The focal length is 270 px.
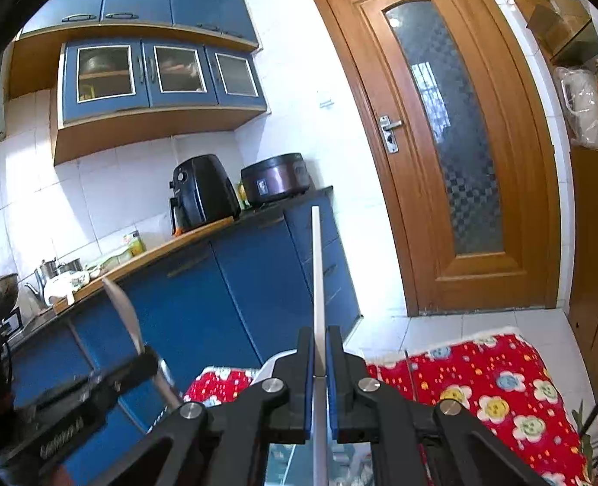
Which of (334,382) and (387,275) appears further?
(387,275)

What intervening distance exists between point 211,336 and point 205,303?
98 millimetres

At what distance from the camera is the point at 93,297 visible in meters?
0.456

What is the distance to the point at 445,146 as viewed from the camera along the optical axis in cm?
100.0

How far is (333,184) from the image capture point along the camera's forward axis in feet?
4.462

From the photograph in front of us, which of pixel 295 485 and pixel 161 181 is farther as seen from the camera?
pixel 161 181

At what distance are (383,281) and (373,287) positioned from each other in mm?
74

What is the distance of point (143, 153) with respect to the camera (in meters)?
1.071

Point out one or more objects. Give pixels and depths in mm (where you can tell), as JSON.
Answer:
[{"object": "thin white chopstick", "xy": [317, 278]}, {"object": "red flowered cloth", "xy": [502, 394], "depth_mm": 199}]

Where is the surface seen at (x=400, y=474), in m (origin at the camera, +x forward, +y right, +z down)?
(0.039, 0.022, 0.051)

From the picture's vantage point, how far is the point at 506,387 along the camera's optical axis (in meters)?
0.205

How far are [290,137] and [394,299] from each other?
1.069 meters

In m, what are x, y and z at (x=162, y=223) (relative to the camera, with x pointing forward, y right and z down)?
(1.131, -0.641, -0.101)

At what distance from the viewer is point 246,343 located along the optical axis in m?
0.814

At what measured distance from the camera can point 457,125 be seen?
3.069 ft

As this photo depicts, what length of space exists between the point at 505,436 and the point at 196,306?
73.7cm

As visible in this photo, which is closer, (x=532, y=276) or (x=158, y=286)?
(x=158, y=286)

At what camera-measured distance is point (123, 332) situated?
1.657ft
